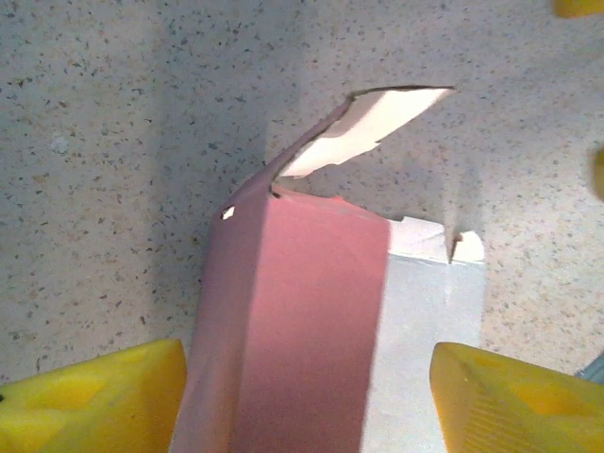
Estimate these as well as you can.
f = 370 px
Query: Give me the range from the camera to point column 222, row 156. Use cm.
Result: Approximately 20.0 centimeters
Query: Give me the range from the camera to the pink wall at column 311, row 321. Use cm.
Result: Approximately 7.2 centimeters
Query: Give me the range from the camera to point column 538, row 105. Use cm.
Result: Approximately 27.7 centimeters
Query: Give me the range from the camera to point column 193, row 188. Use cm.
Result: Approximately 19.5 centimeters
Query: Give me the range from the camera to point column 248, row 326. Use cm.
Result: Approximately 6.9 centimeters
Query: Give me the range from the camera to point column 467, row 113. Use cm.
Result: Approximately 25.5 centimeters
